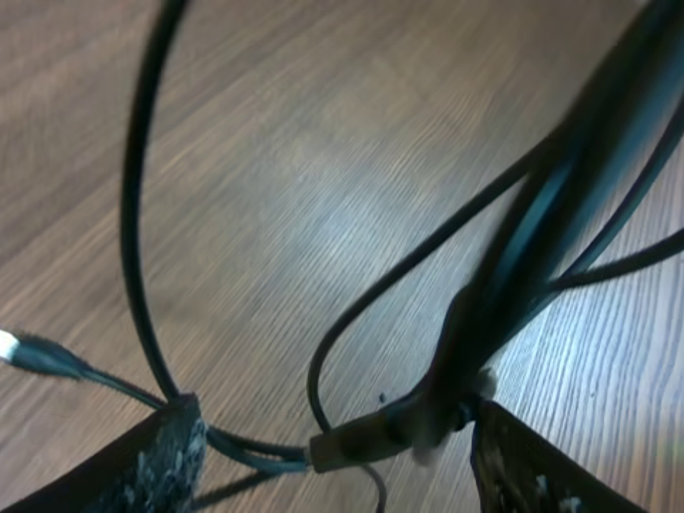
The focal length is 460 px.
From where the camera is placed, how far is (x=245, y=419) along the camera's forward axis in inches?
8.79

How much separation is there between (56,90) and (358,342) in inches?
8.28

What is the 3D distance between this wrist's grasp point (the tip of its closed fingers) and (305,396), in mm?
151

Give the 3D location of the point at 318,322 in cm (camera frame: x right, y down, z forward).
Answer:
(-1.3, 3.7, 25.8)

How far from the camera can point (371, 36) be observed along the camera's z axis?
1.194 ft

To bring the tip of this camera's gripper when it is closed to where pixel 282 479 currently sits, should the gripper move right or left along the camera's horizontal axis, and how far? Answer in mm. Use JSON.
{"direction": "left", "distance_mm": 28}

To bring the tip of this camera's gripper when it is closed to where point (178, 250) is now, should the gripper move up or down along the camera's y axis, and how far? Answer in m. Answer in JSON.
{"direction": "up", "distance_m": 0.037}

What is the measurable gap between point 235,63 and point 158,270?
149 mm

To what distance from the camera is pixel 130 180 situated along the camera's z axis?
0.789 ft

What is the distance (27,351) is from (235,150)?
0.148 m

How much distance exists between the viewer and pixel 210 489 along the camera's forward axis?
0.676 ft

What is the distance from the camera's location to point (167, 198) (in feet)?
0.805

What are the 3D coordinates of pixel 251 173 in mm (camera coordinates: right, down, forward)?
(-53, -49, 273)

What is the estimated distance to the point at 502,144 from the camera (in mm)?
387

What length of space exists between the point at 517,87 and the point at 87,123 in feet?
1.186

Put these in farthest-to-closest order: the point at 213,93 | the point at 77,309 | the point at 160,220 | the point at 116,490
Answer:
the point at 213,93, the point at 160,220, the point at 77,309, the point at 116,490

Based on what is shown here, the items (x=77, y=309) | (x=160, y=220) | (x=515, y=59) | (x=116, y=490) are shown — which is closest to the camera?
(x=116, y=490)

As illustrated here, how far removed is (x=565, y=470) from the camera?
6.4cm

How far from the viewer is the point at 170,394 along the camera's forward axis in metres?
0.213

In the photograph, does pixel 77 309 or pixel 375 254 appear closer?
pixel 77 309

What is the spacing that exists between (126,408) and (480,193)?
277 mm

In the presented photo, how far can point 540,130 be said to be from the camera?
419 millimetres

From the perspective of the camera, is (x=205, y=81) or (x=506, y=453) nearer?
(x=506, y=453)

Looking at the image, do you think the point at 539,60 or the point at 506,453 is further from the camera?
the point at 539,60

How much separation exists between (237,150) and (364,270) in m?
0.104

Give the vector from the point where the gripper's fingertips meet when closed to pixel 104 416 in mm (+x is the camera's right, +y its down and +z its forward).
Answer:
(-102, 35, 103)

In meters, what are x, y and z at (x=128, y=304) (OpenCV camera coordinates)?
(-0.101, 0.023, 0.219)
